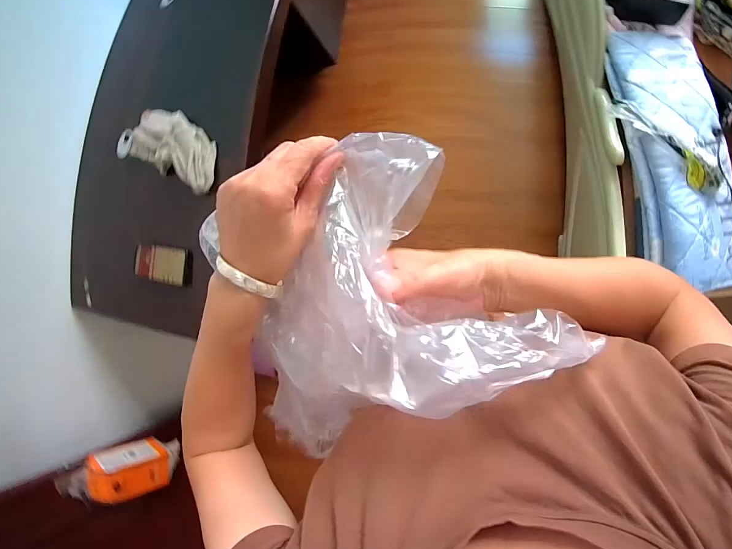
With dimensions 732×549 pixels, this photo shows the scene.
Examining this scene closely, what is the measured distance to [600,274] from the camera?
281 millimetres

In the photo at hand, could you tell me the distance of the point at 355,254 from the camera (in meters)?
0.24

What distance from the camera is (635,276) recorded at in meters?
0.27

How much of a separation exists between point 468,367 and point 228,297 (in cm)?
18.8

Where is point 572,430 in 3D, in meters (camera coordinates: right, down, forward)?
(0.123, 0.100, 0.191)

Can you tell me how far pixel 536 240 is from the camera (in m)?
1.22

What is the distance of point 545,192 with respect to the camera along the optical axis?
48.43 inches

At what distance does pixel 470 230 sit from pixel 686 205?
2.488 feet

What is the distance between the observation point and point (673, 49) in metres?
0.59

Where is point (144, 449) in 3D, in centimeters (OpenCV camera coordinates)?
(-72.1, 55.7, 93.4)

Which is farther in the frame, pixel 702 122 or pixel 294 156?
pixel 702 122

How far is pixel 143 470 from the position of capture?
0.89 metres

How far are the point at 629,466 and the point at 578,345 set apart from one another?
0.08m

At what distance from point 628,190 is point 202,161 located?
981 millimetres

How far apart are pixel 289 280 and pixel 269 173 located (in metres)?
0.09

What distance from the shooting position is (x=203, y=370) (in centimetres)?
30.2

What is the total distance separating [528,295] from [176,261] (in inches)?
28.06

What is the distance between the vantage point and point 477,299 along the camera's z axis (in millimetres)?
308

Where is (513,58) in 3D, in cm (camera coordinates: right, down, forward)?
(71.6, -109.4, 155.4)

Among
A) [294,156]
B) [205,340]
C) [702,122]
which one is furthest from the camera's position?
[702,122]

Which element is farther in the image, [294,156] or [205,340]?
[205,340]

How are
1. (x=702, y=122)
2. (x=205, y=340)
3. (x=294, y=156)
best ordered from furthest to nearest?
(x=702, y=122), (x=205, y=340), (x=294, y=156)

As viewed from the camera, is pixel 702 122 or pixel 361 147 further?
pixel 702 122
